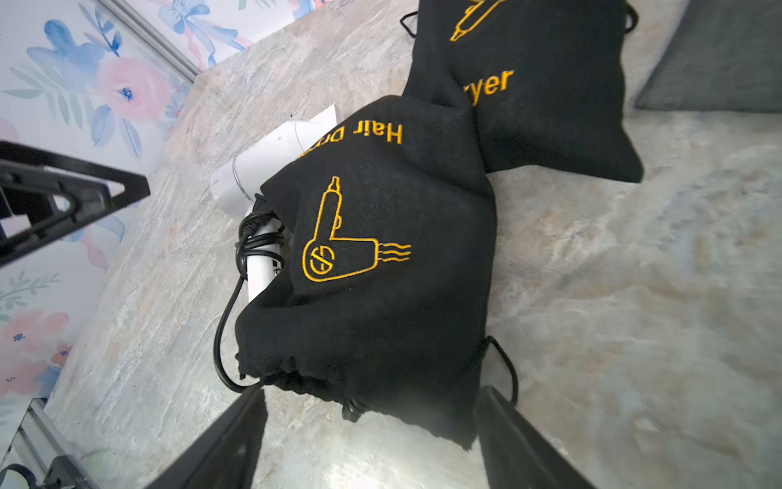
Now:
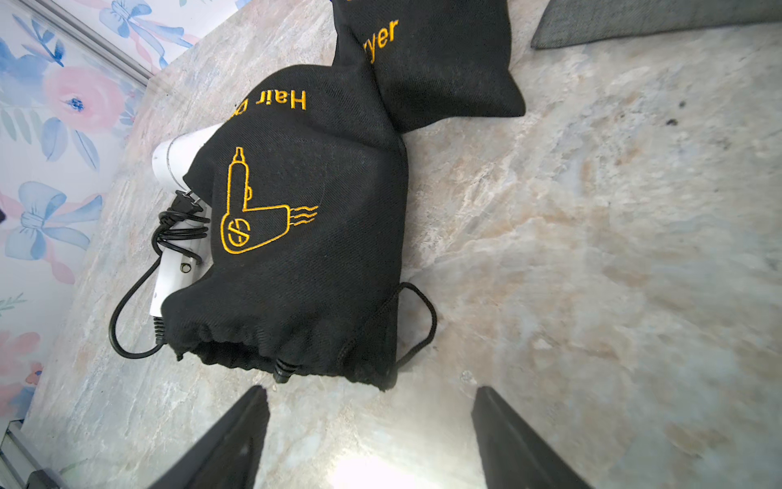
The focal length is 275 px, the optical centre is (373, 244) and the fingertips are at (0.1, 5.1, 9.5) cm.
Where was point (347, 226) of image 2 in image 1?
[441, 271]
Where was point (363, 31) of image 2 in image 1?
[467, 74]
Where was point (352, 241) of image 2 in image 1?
[445, 287]
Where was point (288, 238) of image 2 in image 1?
[375, 273]
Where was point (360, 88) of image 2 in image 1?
[459, 130]
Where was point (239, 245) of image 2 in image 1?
[321, 272]
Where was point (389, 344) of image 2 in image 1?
[473, 400]
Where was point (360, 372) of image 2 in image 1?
[441, 425]
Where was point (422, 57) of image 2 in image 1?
[536, 111]
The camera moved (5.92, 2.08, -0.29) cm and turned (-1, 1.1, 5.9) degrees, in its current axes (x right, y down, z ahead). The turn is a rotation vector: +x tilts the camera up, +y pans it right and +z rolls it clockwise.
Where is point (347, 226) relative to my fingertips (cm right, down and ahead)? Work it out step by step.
Same point in image 1: (441, 271)
Lens distortion: small
Without the rotation = (441, 271) rotated by (1, -1.1, -5.9) degrees = (437, 259)
Parallax in x = 437 - 347 = 90 px
Pixels from centre = 437 - 373 = 64 px
Depth = (focal length × move right - pixels from centre × move ahead) / parallax = (275 × 5.92 - 64 × (-0.29)) / 90 = (1628 - (-18.56)) / 90 = 1646.56 / 90 = 18.3 cm
Right of the camera = (x - centre x) × depth / focal length = (347 - 373) × 18.3 / 275 = -1.7 cm
Down from the camera = (y - centre y) × depth / focal length = (226 - 244) × 18.3 / 275 = -1.2 cm
From the fingertips = (right, down, depth) - fingertips = (-1.7, -1.2, 18.3) - (0.1, 5.1, 9.5) = (-1.8, -6.3, 8.8) cm
Between the fingers? no
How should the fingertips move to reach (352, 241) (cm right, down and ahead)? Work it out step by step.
Same point in image 1: (445, 287)
Lens distortion: small
Without the rotation = (445, 287) rotated by (1, -1.1, -5.9) degrees = (443, 275)
Parallax in x = 443 - 352 = 91 px
Pixels from centre = 443 - 373 = 70 px
Depth = (focal length × move right - pixels from centre × move ahead) / parallax = (275 × 5.92 - 70 × (-0.29)) / 91 = (1628 - (-20.3)) / 91 = 1648.3 / 91 = 18.1 cm
Right of the camera = (x - centre x) × depth / focal length = (352 - 373) × 18.1 / 275 = -1.4 cm
Down from the camera = (y - centre y) × depth / focal length = (241 - 244) × 18.1 / 275 = -0.2 cm
From the fingertips = (right, down, depth) - fingertips = (-1.4, -0.2, 18.1) - (0.1, 5.1, 9.5) = (-1.5, -5.3, 8.6) cm
Between the fingers? no
